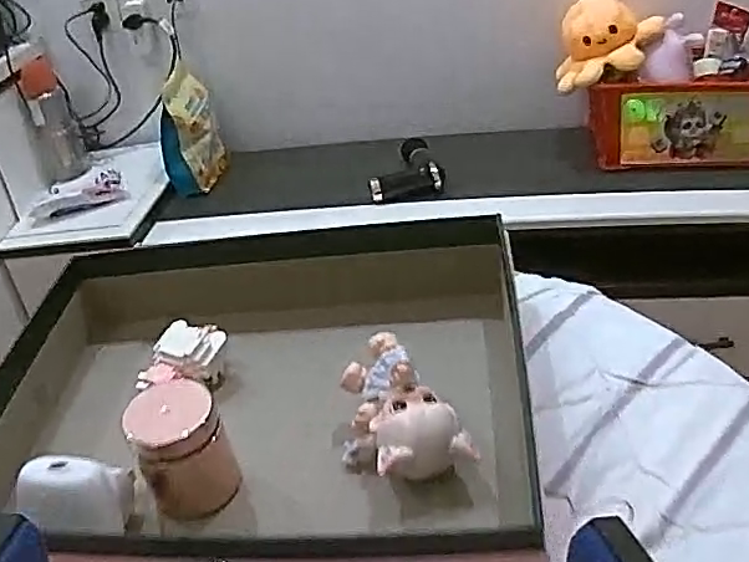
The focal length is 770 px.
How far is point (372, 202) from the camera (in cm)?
125.9
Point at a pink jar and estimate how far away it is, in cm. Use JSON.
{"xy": [189, 463], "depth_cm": 33.8}
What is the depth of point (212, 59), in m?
1.449
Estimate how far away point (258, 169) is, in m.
1.458
